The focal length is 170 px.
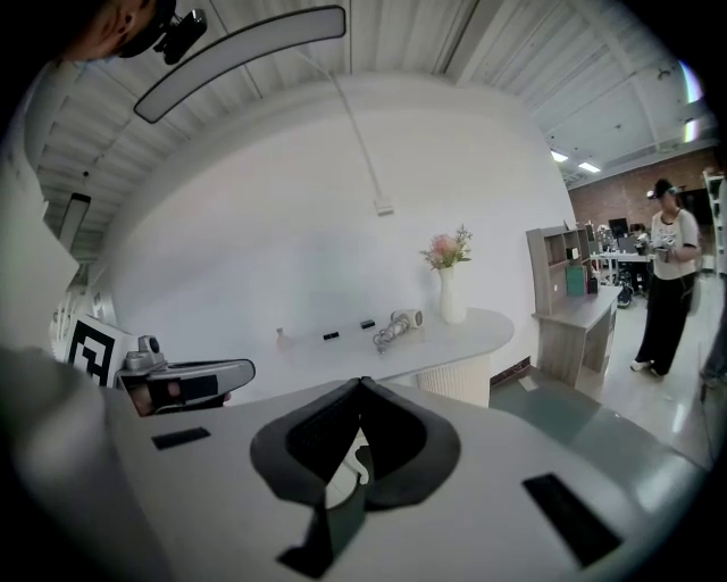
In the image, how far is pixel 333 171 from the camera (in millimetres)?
831

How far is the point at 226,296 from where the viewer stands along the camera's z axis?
0.872 m

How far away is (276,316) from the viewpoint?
892mm

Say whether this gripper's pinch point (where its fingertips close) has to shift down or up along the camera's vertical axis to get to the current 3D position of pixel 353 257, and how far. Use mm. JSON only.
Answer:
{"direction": "up", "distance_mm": 241}

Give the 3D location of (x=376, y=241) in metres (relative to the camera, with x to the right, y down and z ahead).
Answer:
(0.075, -0.273, 0.874)

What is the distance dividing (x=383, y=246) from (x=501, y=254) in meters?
0.770

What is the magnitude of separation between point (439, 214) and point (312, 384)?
3.274 ft

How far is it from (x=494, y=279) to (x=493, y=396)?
0.786 m

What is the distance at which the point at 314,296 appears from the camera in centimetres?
88.8

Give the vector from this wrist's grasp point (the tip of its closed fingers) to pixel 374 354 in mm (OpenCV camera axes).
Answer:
(44, 135, 411)

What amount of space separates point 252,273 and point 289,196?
47.6 cm

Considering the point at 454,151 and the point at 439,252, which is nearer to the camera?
the point at 439,252

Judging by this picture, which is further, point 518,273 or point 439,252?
point 518,273

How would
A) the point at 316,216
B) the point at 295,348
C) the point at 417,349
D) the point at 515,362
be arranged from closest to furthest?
the point at 417,349 → the point at 295,348 → the point at 316,216 → the point at 515,362

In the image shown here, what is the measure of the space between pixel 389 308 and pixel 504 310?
31.12 inches

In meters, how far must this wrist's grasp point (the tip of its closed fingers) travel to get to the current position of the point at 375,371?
0.349

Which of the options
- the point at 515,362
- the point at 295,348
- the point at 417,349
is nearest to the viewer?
the point at 417,349

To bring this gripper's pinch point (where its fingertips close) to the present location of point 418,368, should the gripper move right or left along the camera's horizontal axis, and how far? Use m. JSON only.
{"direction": "right", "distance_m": 0.142}

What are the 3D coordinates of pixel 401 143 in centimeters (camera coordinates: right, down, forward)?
(23.5, -89.8, 82.3)

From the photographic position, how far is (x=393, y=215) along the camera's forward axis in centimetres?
86.4

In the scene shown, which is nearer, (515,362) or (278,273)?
(278,273)

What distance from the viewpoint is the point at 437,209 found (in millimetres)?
866

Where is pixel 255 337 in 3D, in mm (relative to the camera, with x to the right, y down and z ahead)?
(-628, 254, 898)

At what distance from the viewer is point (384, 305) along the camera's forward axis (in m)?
0.902

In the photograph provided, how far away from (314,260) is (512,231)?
4.183ft

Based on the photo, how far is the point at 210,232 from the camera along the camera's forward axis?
2.736 feet

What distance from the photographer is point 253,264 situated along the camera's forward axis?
863mm
